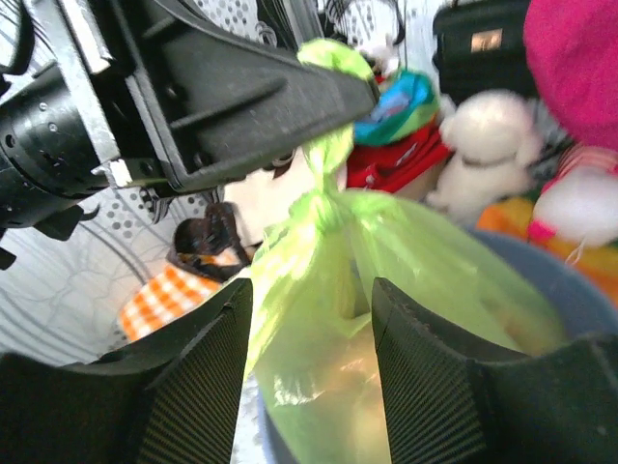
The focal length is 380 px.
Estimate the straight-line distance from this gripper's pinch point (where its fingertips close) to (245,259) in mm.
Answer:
578

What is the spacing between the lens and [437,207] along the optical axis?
706 mm

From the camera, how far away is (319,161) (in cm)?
14.9

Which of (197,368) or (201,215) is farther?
(201,215)

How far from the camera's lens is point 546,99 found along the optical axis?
1.583 feet

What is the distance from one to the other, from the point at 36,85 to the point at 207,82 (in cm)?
7.8

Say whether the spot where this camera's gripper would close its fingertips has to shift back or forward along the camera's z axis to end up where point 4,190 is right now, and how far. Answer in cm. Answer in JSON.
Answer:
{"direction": "forward", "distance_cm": 2.8}

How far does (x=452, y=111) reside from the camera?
717mm

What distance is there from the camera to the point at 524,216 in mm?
577

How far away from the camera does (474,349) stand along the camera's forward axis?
0.249ft

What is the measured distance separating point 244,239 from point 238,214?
5.3 cm

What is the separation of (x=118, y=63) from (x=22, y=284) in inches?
25.90

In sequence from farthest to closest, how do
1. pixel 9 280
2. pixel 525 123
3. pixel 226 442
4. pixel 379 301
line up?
pixel 9 280, pixel 525 123, pixel 379 301, pixel 226 442

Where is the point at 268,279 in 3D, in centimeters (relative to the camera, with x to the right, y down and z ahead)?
(-1.8, 1.8, 15.9)

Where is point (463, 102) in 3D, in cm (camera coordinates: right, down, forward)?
(24.6, -21.5, 59.6)

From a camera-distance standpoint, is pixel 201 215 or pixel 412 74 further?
pixel 201 215

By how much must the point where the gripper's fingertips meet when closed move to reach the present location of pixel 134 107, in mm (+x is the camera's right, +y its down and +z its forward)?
(-71, -70, 1)

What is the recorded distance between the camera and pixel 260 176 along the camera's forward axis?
770 mm

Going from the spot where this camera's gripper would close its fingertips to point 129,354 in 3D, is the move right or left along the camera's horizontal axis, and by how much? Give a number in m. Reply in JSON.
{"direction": "left", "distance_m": 0.036}

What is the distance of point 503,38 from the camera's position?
51.1cm

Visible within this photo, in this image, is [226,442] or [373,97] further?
[373,97]

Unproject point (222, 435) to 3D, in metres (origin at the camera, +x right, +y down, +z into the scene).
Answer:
(-0.024, 0.053, 0.100)

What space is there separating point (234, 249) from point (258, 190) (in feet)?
0.436

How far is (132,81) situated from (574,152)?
63.2 centimetres

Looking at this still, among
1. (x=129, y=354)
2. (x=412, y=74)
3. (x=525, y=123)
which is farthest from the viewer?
(x=412, y=74)

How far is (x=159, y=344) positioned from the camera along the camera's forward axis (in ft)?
0.269
